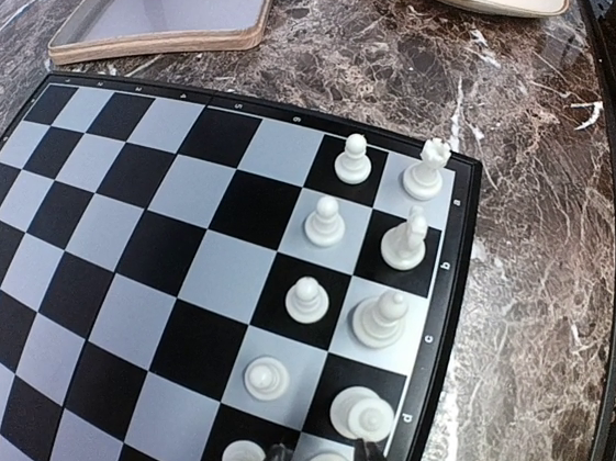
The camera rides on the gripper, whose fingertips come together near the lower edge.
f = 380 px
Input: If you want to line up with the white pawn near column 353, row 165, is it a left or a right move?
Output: Right.
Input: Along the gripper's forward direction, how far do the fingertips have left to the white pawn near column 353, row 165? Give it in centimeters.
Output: 9.7 centimeters.
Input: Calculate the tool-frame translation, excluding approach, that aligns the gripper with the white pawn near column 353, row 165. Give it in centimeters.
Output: 1.3 centimeters to the right and 6.0 centimeters up.
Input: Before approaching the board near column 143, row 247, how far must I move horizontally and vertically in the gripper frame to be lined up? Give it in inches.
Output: 3.0 inches to the left and 1.2 inches up.
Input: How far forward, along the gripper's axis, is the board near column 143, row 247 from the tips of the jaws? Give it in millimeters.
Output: 77 millimeters.
